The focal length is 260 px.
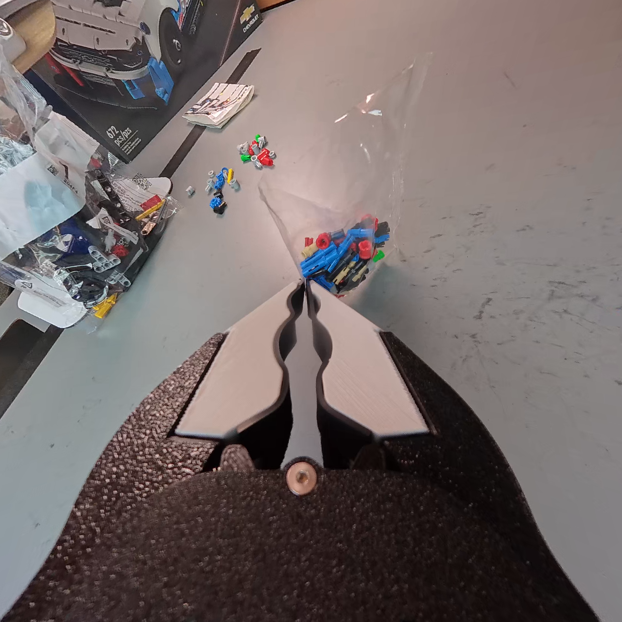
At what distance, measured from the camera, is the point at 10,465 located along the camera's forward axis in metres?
0.230

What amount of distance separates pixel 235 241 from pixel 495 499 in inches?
10.15

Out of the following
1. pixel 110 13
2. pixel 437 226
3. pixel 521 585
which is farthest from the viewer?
pixel 110 13

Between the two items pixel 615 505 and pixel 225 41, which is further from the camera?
pixel 225 41

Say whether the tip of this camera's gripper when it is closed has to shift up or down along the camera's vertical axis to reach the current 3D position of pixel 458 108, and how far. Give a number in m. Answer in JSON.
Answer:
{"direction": "up", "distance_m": 0.166}

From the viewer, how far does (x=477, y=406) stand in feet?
0.449

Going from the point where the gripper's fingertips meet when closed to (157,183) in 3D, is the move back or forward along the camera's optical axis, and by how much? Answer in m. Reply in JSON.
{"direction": "forward", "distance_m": 0.207}

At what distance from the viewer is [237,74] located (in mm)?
433

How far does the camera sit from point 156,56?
1.314 ft

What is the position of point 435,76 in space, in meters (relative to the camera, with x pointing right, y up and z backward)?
(0.125, 0.235, -0.261)

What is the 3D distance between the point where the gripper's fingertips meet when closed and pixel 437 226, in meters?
0.110

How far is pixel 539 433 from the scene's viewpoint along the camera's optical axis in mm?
124

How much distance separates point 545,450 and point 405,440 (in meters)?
0.109

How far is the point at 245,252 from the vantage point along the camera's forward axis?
0.809 ft

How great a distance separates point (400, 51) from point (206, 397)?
418mm

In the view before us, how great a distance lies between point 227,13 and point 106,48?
0.224 m

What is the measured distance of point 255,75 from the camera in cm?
40.7

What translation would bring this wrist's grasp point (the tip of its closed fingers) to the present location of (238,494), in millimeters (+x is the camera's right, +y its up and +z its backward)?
(-14, -49, 103)

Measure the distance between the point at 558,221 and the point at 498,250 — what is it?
3.8 centimetres

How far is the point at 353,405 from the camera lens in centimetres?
7.1

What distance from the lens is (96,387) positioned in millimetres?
237

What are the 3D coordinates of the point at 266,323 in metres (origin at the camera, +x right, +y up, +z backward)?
(-0.017, -0.005, -0.101)

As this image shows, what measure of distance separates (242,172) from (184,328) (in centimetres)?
19.6

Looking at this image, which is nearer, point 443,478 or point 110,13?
point 443,478

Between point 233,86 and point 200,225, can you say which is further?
point 233,86

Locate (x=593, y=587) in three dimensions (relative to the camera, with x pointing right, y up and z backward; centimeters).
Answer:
(10.8, -10.6, -10.0)

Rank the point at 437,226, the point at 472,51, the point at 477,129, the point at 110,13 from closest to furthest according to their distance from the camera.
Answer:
the point at 437,226, the point at 477,129, the point at 472,51, the point at 110,13
